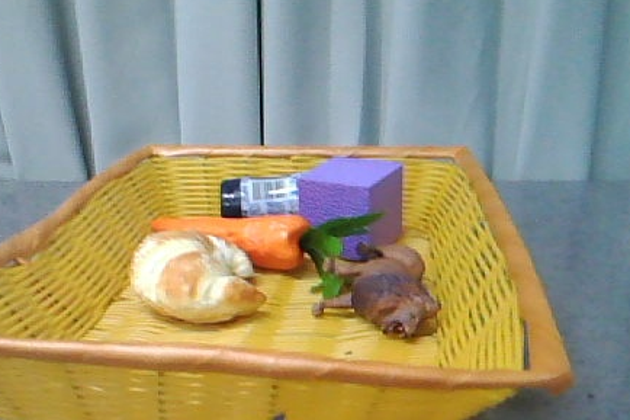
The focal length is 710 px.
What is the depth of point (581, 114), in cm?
70.0
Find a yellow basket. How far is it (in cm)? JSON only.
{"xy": [26, 317], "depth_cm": 40.1}
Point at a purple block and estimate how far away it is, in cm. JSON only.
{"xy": [346, 186], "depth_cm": 50.5}
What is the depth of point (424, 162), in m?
0.587
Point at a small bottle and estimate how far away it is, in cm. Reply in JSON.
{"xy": [246, 195], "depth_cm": 56.7}
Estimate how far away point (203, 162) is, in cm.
61.1
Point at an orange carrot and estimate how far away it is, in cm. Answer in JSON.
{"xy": [267, 239], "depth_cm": 50.3}
